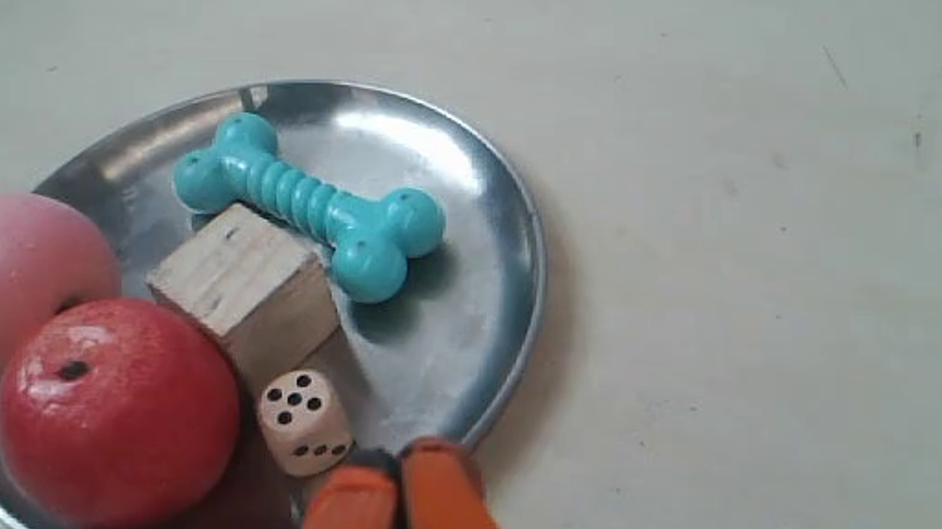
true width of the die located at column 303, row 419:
29mm
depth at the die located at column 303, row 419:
324mm
